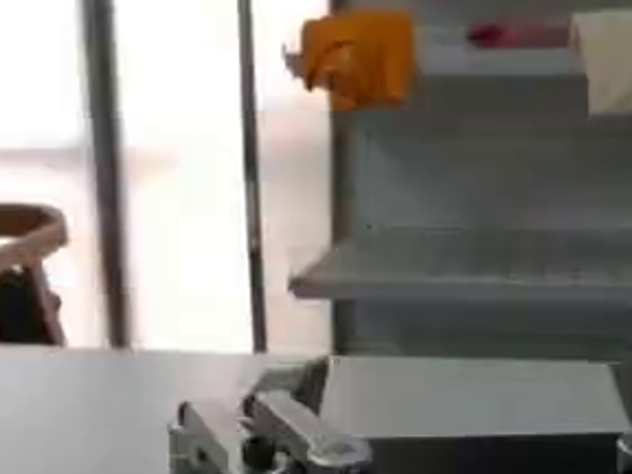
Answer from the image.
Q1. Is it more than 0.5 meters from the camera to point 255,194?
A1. Yes.

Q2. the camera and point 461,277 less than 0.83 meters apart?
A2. No.

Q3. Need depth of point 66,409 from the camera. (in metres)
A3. Approximately 0.58 meters.

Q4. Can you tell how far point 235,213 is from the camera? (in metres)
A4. Approximately 1.89 meters.

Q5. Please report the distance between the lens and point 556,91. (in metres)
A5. Approximately 1.39 meters.

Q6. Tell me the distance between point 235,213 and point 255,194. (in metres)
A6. Approximately 0.78 meters.

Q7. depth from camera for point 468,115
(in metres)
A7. Approximately 1.45 meters.

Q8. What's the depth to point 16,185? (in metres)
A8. Approximately 2.11 meters.

